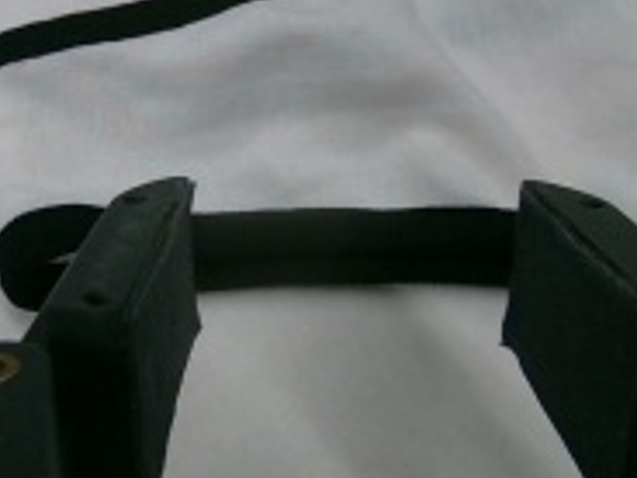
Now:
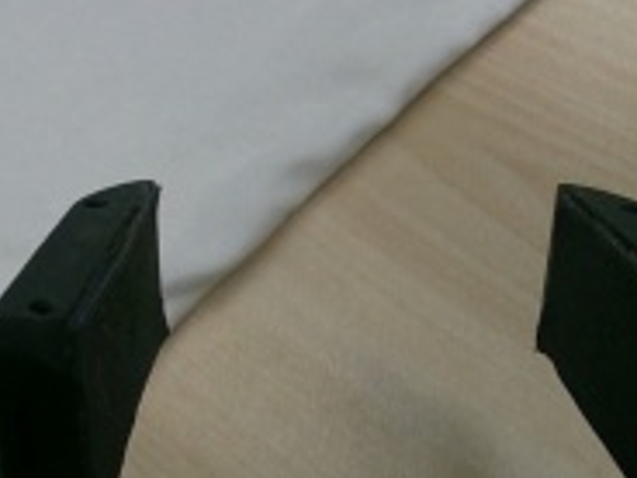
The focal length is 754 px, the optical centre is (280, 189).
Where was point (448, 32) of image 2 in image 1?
out of view
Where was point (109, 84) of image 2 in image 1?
out of view
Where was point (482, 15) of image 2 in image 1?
out of view
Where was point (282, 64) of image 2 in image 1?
out of view
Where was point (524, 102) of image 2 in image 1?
out of view
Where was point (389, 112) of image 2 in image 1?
out of view
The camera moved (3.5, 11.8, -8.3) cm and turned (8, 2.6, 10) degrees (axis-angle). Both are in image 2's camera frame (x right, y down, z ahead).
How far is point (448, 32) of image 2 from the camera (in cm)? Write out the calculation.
In image 1: out of view, so can't triangulate
Estimated depth: about 18.6 cm
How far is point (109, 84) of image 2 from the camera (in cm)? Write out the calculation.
In image 1: out of view, so can't triangulate
Estimated depth: about 17.9 cm
